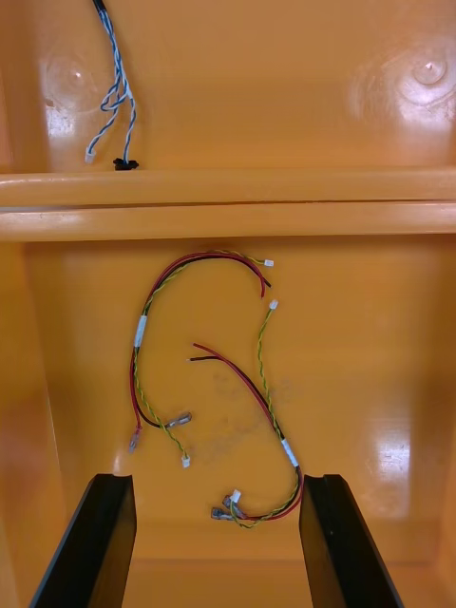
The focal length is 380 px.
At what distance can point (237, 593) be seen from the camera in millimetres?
288

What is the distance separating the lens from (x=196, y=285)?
251 mm

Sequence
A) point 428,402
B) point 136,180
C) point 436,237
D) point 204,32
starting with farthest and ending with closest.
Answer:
point 428,402
point 436,237
point 204,32
point 136,180

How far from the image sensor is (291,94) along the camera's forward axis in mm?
221

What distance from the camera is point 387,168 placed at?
0.173m

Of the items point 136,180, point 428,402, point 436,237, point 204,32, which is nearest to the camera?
point 136,180

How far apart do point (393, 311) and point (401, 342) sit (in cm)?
2.4

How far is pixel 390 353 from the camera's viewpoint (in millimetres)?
260

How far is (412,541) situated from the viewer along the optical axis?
0.301 metres

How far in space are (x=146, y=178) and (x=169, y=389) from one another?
0.506 ft

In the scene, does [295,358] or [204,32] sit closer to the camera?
[204,32]

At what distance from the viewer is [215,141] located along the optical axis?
0.228 meters

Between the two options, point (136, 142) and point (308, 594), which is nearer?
point (136, 142)

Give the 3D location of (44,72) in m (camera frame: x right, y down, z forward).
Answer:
(-0.105, -0.138, 0.221)

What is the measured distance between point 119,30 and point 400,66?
0.539ft

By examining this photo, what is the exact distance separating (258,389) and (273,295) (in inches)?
2.74

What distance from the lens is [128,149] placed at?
230 millimetres

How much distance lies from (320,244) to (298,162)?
5.3 cm

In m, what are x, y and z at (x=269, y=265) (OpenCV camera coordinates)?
(0.032, -0.025, 0.246)

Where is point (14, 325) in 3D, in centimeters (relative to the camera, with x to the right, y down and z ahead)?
(-13.3, 1.4, 24.2)

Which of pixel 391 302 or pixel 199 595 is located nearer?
pixel 391 302

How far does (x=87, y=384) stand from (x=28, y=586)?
14.0 cm

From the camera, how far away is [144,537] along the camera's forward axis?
0.304 m
